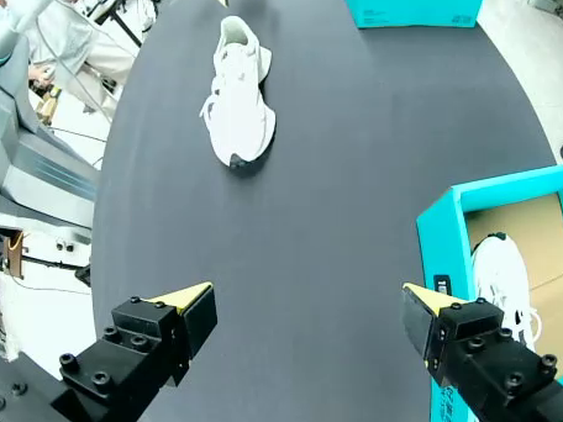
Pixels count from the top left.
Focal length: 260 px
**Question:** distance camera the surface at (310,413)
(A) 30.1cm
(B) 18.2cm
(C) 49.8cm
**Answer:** (A) 30.1cm

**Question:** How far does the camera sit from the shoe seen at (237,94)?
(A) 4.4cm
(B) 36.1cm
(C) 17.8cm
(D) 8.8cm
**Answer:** (B) 36.1cm

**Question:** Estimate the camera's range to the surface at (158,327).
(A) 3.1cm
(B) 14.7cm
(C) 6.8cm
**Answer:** (C) 6.8cm

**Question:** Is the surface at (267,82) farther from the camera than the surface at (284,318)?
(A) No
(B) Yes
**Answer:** (B) Yes

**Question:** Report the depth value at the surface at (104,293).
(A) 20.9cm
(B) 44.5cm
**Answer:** (B) 44.5cm

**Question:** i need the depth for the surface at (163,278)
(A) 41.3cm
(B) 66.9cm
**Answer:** (A) 41.3cm

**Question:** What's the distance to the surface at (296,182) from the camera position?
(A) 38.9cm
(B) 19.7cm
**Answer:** (A) 38.9cm

